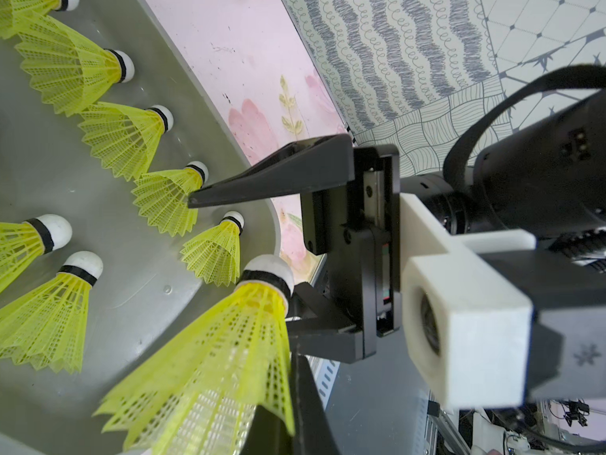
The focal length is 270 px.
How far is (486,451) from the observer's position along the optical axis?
2.692 ft

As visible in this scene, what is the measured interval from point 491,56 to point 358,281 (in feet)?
1.760

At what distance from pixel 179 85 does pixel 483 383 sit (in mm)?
301

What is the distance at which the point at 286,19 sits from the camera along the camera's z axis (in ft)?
1.559

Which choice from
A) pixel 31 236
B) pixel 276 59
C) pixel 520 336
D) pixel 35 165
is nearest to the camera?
pixel 520 336

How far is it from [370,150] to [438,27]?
49.2cm

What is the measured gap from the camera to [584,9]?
40.1 cm

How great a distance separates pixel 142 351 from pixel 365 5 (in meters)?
0.617

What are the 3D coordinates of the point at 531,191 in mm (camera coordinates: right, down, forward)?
(110, -16, 136)

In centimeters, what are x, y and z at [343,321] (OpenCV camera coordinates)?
(2.2, 4.9, 15.1)

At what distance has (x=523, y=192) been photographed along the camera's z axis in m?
0.139

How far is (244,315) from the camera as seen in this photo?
0.097 m

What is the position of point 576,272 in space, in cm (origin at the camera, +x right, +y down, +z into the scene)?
(6.5, 1.0, 6.8)

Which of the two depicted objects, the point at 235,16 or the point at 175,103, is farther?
the point at 235,16

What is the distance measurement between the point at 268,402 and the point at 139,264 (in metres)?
0.231

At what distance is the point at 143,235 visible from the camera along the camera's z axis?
0.253m

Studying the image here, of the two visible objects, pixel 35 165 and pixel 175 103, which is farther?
pixel 175 103

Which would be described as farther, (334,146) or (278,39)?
(278,39)

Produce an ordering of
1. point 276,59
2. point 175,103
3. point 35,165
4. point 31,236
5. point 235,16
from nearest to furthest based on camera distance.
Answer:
point 31,236, point 35,165, point 175,103, point 235,16, point 276,59

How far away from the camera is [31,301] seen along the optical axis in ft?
0.540

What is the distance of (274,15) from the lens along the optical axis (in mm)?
450

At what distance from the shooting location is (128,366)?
0.232 meters

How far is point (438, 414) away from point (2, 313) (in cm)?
84.0
